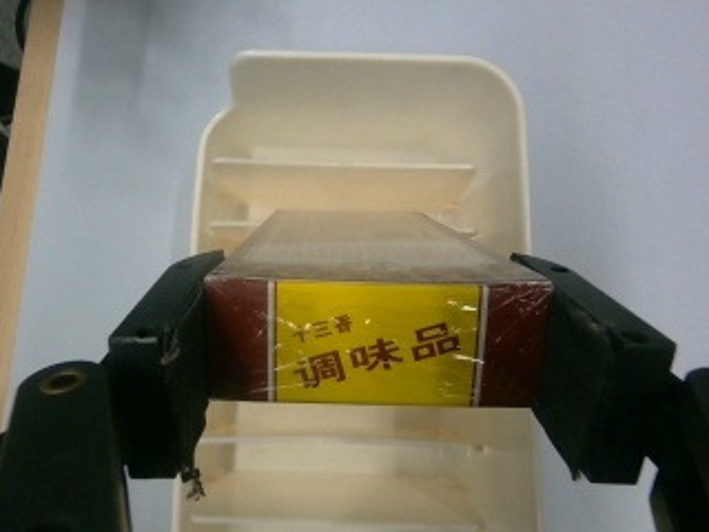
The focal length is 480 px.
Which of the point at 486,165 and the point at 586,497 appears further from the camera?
the point at 586,497

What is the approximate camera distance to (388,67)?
0.670 ft

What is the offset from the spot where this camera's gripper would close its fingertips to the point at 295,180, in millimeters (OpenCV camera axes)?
(-29, -49, 124)

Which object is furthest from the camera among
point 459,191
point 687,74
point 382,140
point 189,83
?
point 687,74

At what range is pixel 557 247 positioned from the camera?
0.29 metres

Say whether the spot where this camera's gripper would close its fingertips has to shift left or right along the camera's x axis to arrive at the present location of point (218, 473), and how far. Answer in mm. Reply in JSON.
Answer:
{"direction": "left", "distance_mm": 70}

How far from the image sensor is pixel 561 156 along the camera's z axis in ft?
1.00

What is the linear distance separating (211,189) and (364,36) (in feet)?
0.49

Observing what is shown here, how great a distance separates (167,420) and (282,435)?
0.20 m

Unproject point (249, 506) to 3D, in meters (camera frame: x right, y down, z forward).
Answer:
(-0.049, 0.111, 0.218)

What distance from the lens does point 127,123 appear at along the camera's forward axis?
11.21 inches

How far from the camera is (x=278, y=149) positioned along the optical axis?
0.27 metres

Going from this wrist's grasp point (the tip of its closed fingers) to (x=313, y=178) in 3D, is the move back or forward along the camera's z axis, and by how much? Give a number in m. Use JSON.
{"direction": "forward", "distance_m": 0.122}

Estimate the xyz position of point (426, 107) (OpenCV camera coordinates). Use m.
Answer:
(0.034, -0.075, 0.232)

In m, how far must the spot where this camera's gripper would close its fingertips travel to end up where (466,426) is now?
0.14

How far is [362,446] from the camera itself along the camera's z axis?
25.7 cm

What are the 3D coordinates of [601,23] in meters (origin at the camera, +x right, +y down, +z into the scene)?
(0.158, -0.156, 0.320)

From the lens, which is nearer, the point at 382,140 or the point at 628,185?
the point at 382,140

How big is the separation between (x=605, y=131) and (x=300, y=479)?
273 mm

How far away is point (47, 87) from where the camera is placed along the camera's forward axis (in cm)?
28.8

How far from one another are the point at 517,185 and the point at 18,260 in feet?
0.91

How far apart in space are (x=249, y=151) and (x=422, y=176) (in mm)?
103

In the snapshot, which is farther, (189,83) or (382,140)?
(189,83)

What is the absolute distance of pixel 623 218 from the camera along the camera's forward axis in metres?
0.30

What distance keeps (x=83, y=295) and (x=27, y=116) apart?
0.402ft

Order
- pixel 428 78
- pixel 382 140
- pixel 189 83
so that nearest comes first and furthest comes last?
pixel 428 78 < pixel 382 140 < pixel 189 83

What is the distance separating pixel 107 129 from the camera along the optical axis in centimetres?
28.3
